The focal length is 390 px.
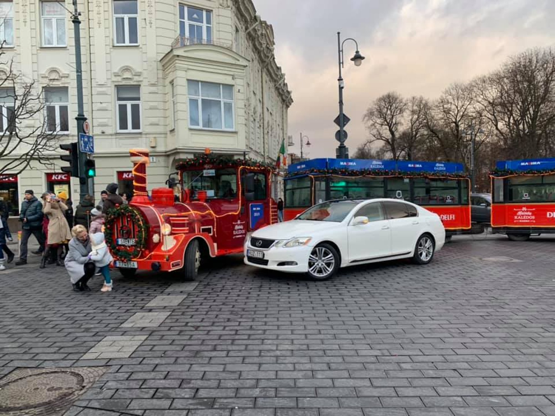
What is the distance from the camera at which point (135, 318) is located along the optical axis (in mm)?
5246

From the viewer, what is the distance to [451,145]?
46.2 meters

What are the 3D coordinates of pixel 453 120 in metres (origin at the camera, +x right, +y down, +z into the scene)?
(21.09, -10.52, 46.16)

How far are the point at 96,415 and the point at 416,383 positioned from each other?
2.57 meters

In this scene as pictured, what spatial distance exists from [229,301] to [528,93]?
3883 cm

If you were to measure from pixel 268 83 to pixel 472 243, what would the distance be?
2582cm

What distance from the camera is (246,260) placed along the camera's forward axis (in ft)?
25.7

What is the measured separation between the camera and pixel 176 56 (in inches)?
710

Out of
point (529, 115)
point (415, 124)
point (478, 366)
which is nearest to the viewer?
point (478, 366)

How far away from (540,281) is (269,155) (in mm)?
29073

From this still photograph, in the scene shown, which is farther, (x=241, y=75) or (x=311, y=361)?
(x=241, y=75)

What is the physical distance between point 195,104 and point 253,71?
10601mm

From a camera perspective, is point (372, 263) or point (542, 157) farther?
point (542, 157)

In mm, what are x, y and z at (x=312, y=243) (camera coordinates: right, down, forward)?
(654, 664, 7180)

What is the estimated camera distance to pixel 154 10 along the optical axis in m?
18.9

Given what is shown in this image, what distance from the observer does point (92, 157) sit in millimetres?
16016

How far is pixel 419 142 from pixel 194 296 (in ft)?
160

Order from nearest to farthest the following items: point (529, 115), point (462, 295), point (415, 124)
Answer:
point (462, 295) → point (529, 115) → point (415, 124)

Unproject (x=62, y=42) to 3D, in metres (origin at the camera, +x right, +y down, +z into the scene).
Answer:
(-10.79, -8.31, 19.34)

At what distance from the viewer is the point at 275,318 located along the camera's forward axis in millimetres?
5105

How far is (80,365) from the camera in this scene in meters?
3.75

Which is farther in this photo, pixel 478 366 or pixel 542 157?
pixel 542 157

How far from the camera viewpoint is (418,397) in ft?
10.1
